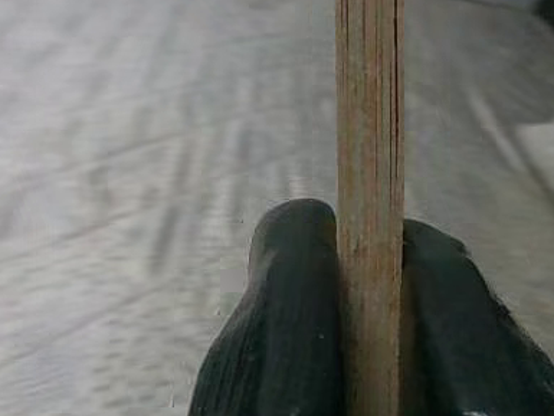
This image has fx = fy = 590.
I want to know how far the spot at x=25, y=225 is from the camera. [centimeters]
57.3
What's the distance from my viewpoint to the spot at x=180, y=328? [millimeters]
508
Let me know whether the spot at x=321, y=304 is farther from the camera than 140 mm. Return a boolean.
False
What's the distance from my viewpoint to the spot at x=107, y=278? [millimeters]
539
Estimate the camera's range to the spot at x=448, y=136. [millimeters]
871
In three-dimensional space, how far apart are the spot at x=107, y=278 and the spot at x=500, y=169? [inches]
22.5
